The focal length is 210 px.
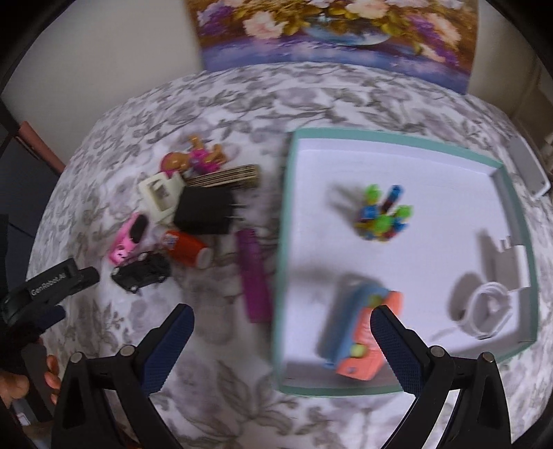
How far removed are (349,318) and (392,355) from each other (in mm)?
61

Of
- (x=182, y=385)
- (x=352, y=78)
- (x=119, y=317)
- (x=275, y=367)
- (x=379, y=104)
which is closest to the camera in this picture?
(x=275, y=367)

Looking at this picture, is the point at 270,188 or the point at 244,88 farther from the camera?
the point at 244,88

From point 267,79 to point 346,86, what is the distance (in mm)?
138

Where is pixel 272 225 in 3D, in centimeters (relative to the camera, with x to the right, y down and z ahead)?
(-0.7, -1.6, 19.4)

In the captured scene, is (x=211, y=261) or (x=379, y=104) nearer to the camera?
(x=211, y=261)

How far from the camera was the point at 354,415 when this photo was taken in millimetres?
125

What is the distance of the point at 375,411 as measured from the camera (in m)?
0.123

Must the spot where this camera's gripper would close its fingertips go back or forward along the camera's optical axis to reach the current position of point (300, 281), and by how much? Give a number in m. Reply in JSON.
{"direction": "forward", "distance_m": 0.041}

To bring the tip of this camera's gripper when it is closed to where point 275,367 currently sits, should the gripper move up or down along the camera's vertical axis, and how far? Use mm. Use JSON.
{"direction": "down", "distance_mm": 48}

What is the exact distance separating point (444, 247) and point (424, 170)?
0.297ft

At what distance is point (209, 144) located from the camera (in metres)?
0.250

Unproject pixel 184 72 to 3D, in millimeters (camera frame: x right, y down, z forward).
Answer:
(-252, -451, 382)

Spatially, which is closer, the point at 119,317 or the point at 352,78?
the point at 119,317

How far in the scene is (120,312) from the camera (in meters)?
0.186

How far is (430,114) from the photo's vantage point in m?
0.223

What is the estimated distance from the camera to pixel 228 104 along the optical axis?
279mm

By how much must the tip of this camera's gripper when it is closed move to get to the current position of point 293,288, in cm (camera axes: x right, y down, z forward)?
(0.9, 0.0, 4.0)

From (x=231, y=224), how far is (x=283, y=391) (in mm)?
152

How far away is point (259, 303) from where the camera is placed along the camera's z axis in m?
0.164

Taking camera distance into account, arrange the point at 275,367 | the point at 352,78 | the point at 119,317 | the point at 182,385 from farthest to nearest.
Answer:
the point at 352,78 > the point at 119,317 > the point at 182,385 > the point at 275,367

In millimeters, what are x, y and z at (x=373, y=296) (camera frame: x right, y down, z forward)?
(66, 38, 138)

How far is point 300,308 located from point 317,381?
0.063 meters

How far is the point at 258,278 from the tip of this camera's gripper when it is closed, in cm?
4.7

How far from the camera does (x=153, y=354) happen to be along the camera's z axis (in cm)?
6.3

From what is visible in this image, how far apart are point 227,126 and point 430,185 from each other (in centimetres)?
26.7

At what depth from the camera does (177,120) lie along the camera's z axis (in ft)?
0.959
